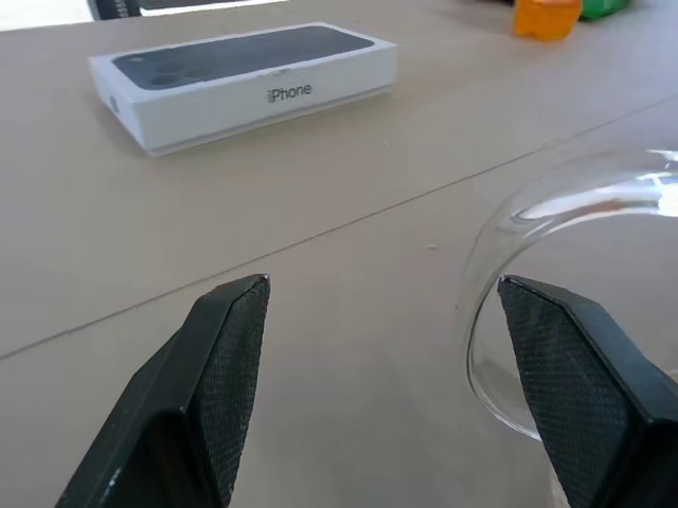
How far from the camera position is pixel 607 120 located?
0.289m

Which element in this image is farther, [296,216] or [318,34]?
[318,34]

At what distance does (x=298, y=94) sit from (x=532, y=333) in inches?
8.28

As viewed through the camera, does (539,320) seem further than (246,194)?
No

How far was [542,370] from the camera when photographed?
81mm

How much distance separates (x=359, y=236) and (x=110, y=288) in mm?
103

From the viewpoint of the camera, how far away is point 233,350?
2.90 inches

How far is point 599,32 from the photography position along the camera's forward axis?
459mm

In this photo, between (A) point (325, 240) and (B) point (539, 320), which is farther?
(A) point (325, 240)

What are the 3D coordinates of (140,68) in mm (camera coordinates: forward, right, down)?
(240, -115, -110)

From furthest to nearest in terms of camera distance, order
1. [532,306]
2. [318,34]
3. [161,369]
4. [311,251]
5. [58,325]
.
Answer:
[318,34]
[311,251]
[58,325]
[532,306]
[161,369]

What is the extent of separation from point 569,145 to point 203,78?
0.221 metres

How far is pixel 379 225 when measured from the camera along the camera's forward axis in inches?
7.57

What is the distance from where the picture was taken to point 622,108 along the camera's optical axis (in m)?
0.304

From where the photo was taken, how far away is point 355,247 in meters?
0.181

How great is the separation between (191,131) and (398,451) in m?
0.191

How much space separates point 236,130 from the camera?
0.241m

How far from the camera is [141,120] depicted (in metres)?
0.213

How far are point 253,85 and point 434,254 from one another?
0.140 metres

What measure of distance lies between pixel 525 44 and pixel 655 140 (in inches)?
7.93

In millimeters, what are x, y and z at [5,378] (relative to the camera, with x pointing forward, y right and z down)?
(129, -104, 38)

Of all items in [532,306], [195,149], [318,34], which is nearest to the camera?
[532,306]

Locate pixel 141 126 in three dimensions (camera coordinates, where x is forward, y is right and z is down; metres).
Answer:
(0.215, -0.102, -0.068)
